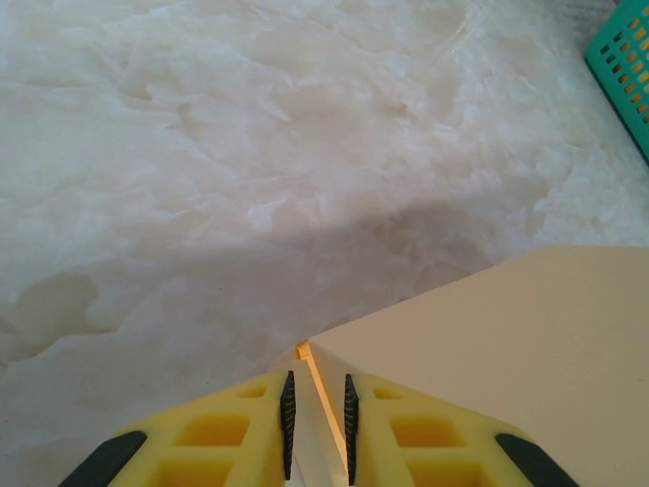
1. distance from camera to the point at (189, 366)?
6.1 in
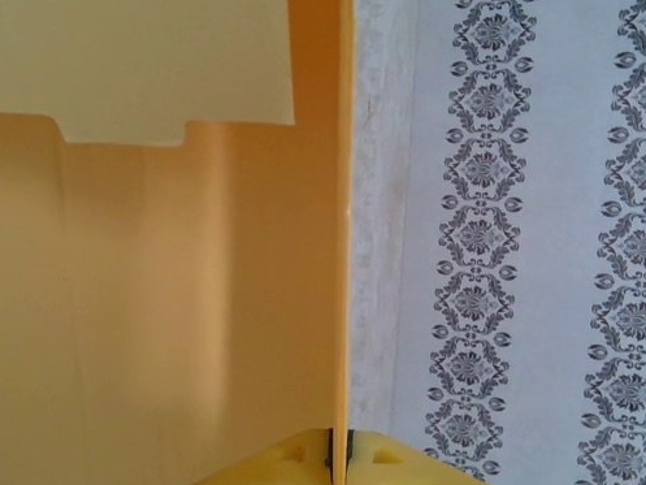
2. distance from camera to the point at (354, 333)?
14.9 in
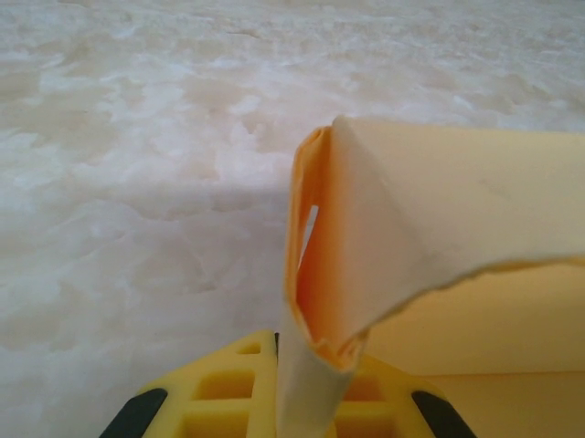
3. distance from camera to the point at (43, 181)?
7.2 in
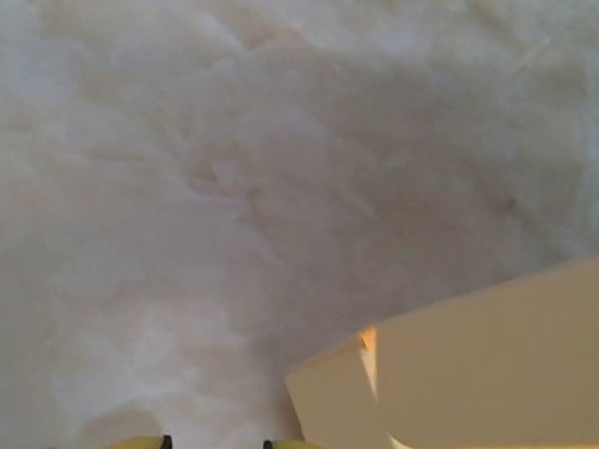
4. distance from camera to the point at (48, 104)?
8.6 in
